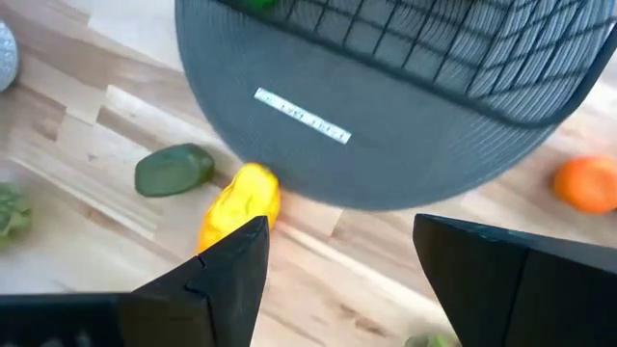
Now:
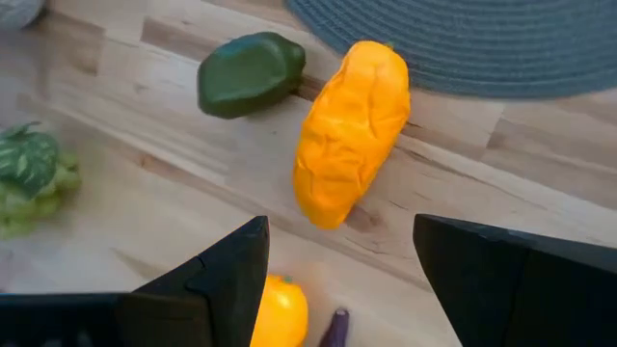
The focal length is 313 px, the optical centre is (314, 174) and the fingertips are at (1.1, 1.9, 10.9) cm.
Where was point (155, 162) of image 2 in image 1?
[99, 215]
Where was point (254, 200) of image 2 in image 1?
[173, 252]
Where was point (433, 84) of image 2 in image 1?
[299, 190]
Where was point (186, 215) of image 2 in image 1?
[120, 258]
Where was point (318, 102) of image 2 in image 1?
[215, 202]
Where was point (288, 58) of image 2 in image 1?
[202, 166]
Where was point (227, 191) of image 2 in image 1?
[153, 243]
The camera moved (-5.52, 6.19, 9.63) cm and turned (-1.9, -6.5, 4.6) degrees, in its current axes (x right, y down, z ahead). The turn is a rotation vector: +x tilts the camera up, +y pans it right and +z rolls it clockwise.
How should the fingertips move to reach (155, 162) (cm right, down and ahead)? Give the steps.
Same point in image 1: (99, 215)
Lens distortion: small
With the camera's turn undone = (99, 215) rotated by (1.9, 6.5, -4.6) degrees = (152, 217)
Disparity in y = 217 − 162 = 55 px
Pixels from centre = 217 − 174 = 43 px
Depth = (focal length × move down − pixels from centre × move ahead) / disparity = (313 × 6.19 − 43 × 9.63) / 55 = (1937.47 − 414.09) / 55 = 1523.38 / 55 = 27.7 cm
Right of the camera = (x − centre x) × depth / focal length = (155 − 314) × 27.7 / 313 = -14.1 cm
Down from the camera = (y − centre y) × depth / focal length = (162 − 174) × 27.7 / 313 = -1.1 cm
From the fingertips = (right, down, depth) − fingertips = (-14.1, -1.1, 27.7) − (1.1, 1.9, 10.9) = (-15.2, -3.0, 16.8) cm
Between the fingers? no
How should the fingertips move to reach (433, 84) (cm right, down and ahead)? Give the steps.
Same point in image 1: (299, 190)
Lens distortion: small
With the camera's turn undone = (299, 190) rotated by (1.9, 6.5, -4.6) degrees = (335, 179)
Disparity in x = 335 − 433 = -98 px
Pixels from centre = 335 − 314 = 21 px
Depth = (focal length × move right − pixels from centre × move ahead) / disparity = (313 × (-5.52) − 21 × 9.63) / (-98) = (-1727.76 − 202.23) / (-98) = -1929.99 / (-98) = 19.7 cm
Right of the camera = (x − centre x) × depth / focal length = (433 − 314) × 19.7 / 313 = 7.5 cm
Down from the camera = (y − centre y) × depth / focal length = (84 − 174) × 19.7 / 313 = -5.7 cm
From the fingertips = (right, down, depth) − fingertips = (7.5, -5.7, 19.7) − (1.1, 1.9, 10.9) = (6.4, -7.6, 8.8) cm
Between the fingers? no
